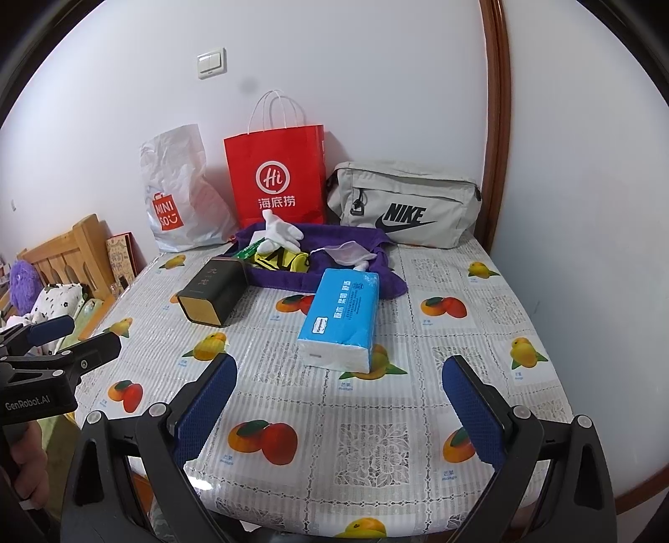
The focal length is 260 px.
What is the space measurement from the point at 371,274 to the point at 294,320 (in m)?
0.145

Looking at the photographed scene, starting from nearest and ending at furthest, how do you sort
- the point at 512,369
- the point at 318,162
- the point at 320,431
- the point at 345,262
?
1. the point at 320,431
2. the point at 512,369
3. the point at 345,262
4. the point at 318,162

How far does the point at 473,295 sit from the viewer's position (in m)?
0.442

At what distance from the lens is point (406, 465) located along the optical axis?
0.217 meters

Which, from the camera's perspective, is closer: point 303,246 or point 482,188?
point 303,246

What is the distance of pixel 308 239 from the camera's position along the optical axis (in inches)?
24.39

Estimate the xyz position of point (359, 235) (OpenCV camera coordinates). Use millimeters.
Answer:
(46, -115, 595)

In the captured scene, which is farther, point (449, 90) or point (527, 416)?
point (449, 90)

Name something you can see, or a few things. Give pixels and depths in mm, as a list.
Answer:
- dark tin [215, 291]: 378 mm
- pale mask [348, 252]: 538 mm
- blue tissue pack [342, 319]: 323 mm
- yellow-black fabric [284, 260]: 503 mm
- red paper bag [277, 176]: 566 mm
- white Miniso bag [180, 196]: 498 mm

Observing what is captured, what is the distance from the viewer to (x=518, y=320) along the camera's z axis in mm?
379

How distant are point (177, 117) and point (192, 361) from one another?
2.339ft

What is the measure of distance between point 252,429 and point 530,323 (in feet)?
1.553

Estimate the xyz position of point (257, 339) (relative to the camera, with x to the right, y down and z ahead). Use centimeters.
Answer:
(-12.8, 8.6, 37.7)

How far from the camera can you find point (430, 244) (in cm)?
58.6

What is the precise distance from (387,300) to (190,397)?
390 millimetres

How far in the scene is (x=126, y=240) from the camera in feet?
2.417

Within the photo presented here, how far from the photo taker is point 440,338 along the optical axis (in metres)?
0.367

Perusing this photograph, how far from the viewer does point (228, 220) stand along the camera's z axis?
62.7cm
